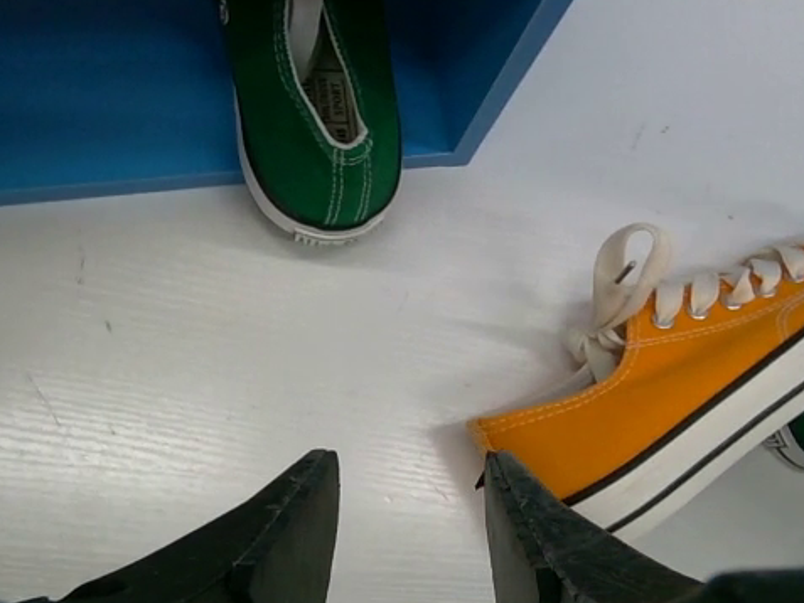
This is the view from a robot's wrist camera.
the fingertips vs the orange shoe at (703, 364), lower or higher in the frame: lower
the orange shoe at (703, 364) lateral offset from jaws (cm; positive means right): 12
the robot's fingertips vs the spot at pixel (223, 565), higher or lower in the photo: higher
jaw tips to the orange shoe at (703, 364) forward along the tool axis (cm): 10
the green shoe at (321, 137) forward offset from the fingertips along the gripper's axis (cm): 13
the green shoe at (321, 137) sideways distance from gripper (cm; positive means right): -3
